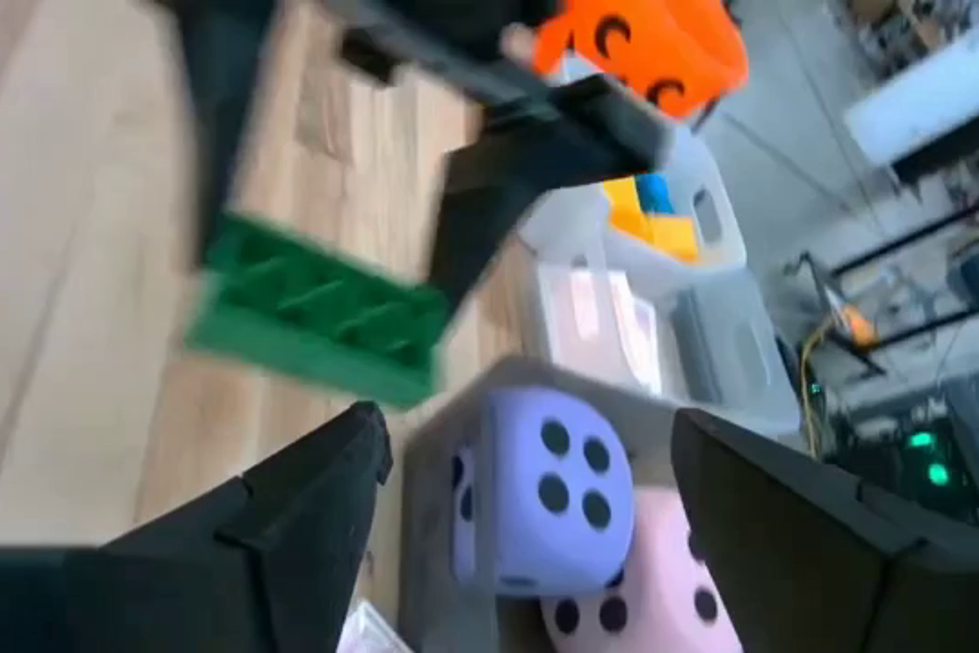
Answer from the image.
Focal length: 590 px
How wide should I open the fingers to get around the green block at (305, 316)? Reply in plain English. The green block at (305, 316) measures 3.3 centimetres across.
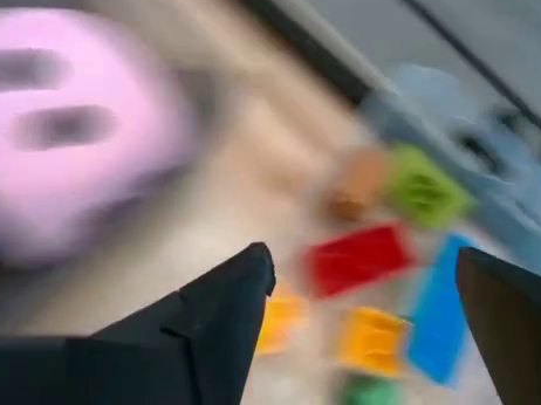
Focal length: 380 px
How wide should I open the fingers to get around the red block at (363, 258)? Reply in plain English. The red block at (363, 258) measures 3.0 centimetres across.
